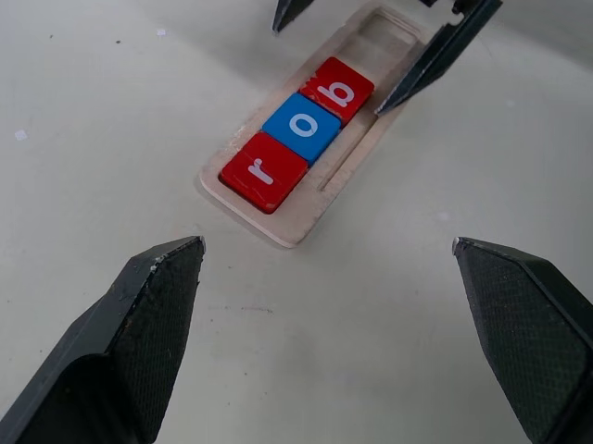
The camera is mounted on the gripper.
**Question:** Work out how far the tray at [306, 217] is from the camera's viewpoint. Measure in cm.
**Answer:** Estimated at 17.5 centimeters.

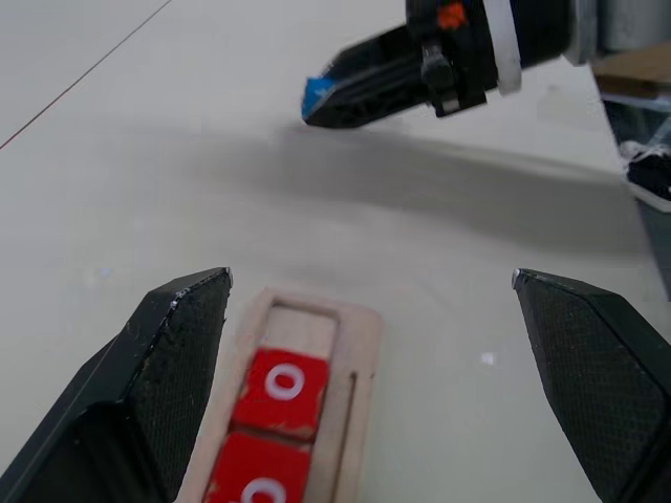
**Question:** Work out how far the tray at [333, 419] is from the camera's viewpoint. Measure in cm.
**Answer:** Estimated at 16.2 centimeters.

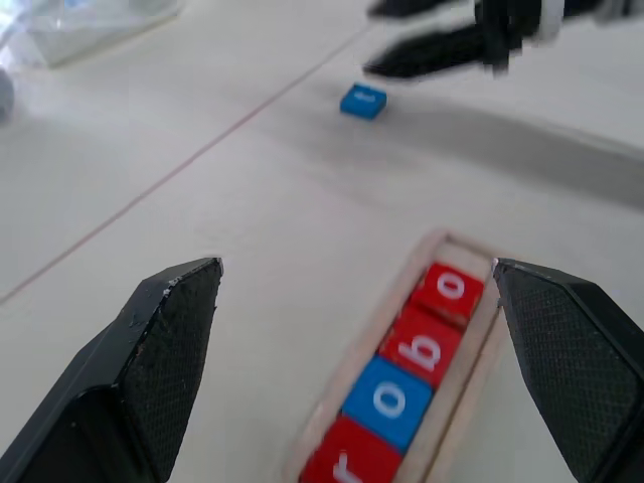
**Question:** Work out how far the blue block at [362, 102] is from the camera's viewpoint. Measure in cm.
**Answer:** Estimated at 32.6 centimeters.

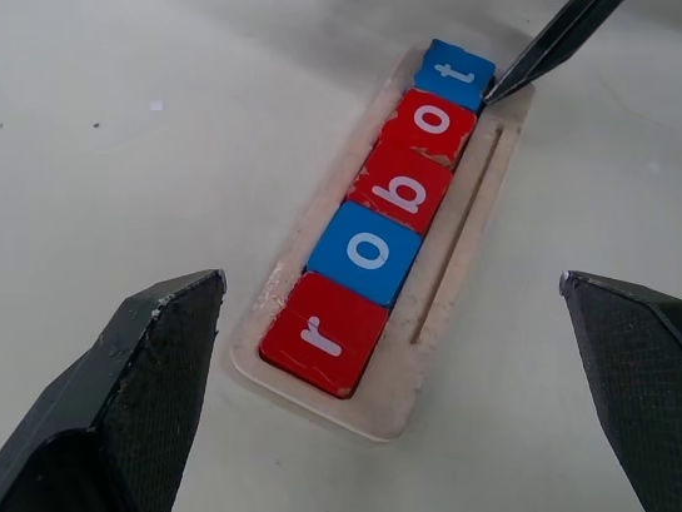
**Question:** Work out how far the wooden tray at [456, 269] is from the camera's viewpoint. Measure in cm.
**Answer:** Estimated at 17.8 centimeters.

